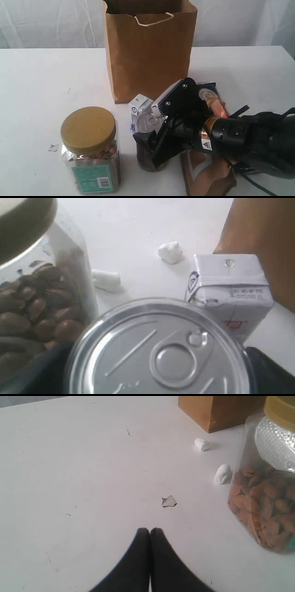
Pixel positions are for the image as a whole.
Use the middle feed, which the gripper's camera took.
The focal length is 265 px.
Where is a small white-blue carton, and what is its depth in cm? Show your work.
Position in the image: (229, 290)
Endpoints: (194, 257), (266, 314)
Size in the image = sqrt((266 - 194)^2 + (314 - 257)^2) = 92 px
Real size: about 5.6 cm
Distance from the camera = focal length * real size / size in the image = 265 * 5.6 / 92 = 16.1 cm
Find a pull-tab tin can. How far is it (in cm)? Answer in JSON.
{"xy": [159, 369], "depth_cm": 9.1}
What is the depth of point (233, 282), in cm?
16.1
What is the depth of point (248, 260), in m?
0.17
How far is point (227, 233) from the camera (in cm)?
28.8
